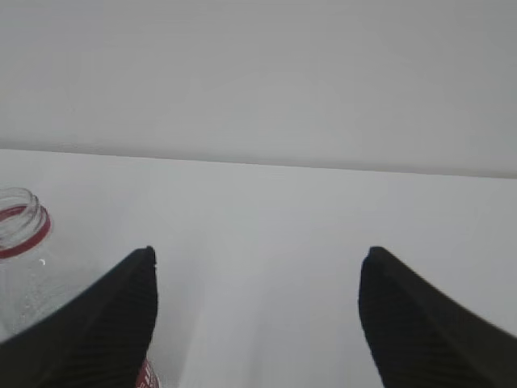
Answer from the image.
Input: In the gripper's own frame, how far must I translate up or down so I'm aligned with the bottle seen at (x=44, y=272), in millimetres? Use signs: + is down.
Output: 46
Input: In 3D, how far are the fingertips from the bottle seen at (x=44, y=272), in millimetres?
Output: 125
